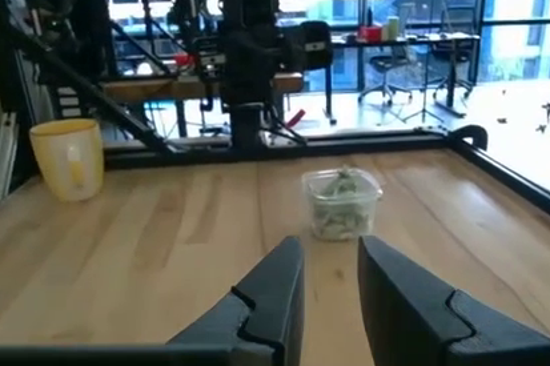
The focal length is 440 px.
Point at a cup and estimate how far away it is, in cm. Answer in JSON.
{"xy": [65, 140], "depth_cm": 56.4}
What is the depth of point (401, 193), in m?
0.604
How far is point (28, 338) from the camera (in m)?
0.349
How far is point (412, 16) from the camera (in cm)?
424.4
